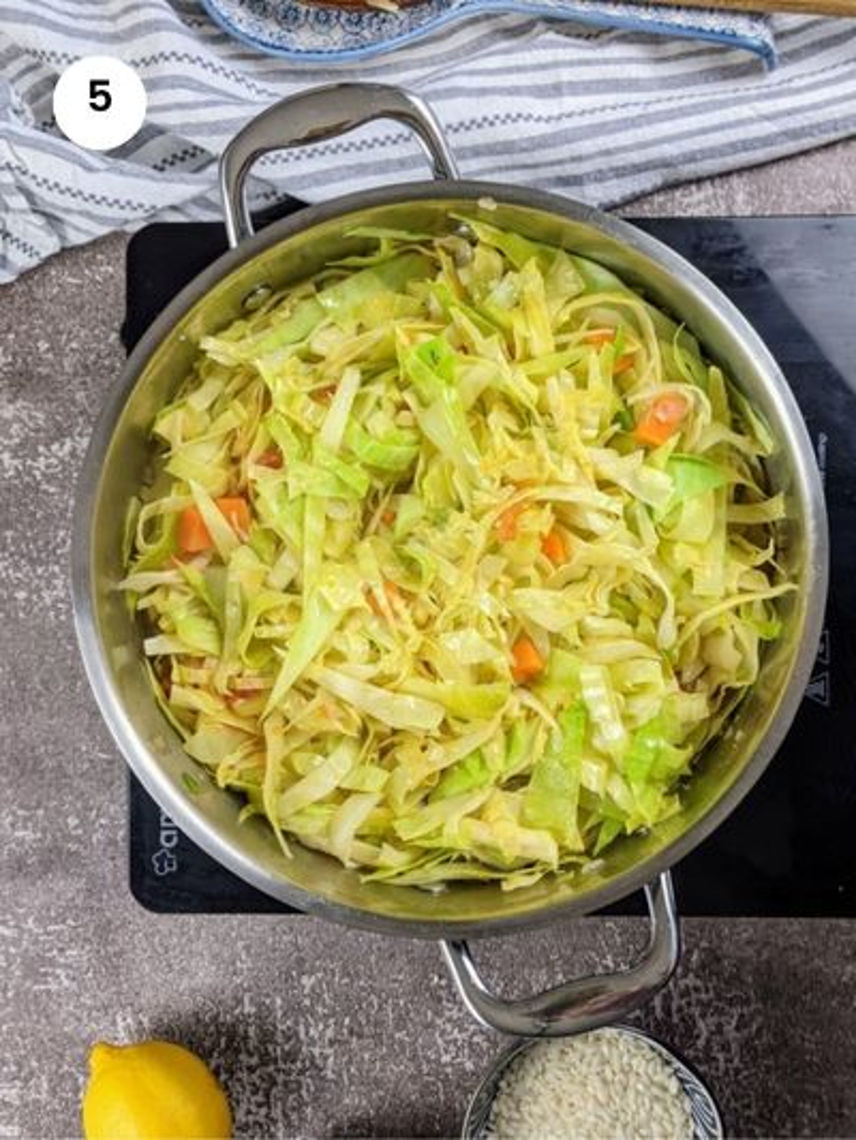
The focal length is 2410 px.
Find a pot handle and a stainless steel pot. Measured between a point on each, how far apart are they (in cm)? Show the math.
Pot handle: pixel (322, 127), depth ≈ 90.4 cm
Stainless steel pot: pixel (131, 463), depth ≈ 91.9 cm
Difference in the image plane ≈ 14.5 cm
Depth difference = 91.9 - 90.4 = 1.5 cm
Straight-line distance = √(difference in the image plane² + depth difference²) = √(14.5² + 1.5²) = 14.6 cm
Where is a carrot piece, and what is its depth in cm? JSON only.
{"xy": [197, 525], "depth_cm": 90.5}
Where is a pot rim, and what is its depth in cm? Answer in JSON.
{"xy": [90, 495], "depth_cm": 89.4}
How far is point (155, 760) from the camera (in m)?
0.888
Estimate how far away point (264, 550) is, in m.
0.896
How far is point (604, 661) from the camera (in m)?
0.879
